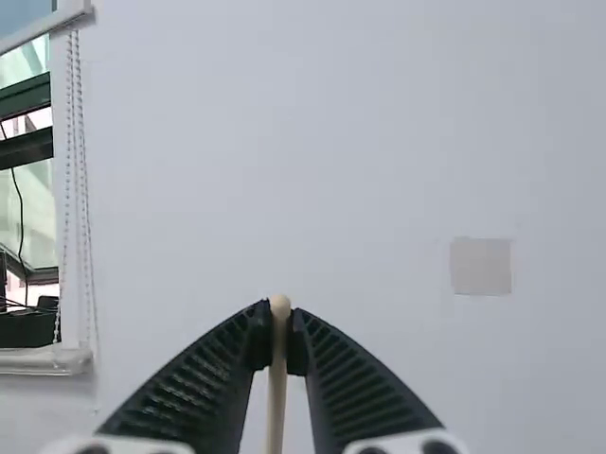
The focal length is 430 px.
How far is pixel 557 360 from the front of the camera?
412mm

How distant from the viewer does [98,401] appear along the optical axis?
59.5cm

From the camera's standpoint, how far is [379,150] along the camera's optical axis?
0.47 metres

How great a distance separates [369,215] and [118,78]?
15.59 inches

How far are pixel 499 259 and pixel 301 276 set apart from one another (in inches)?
8.36

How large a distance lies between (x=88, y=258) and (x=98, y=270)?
0.083 feet

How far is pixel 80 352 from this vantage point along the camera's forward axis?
23.28 inches

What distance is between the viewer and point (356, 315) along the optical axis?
18.73 inches

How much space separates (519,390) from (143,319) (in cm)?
45.6

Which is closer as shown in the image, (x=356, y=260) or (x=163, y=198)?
(x=356, y=260)

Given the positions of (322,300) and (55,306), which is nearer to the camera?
(322,300)

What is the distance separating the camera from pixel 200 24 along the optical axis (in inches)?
21.52

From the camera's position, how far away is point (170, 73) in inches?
22.04

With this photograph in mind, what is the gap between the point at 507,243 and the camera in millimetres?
418

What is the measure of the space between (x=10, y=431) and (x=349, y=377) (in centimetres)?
78.3

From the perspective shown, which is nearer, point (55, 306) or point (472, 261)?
point (472, 261)

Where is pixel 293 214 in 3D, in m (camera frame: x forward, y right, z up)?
(0.502, -0.023, 0.016)

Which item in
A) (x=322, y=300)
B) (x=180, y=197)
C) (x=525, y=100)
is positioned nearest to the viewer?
(x=525, y=100)

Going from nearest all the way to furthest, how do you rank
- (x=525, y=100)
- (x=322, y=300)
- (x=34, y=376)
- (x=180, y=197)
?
(x=525, y=100) < (x=322, y=300) < (x=180, y=197) < (x=34, y=376)

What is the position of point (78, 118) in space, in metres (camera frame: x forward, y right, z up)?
(0.604, -0.330, 0.154)

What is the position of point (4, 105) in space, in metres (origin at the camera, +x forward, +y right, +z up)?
(0.774, -0.560, 0.222)

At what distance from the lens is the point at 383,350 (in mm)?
467

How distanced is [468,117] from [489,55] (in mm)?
65
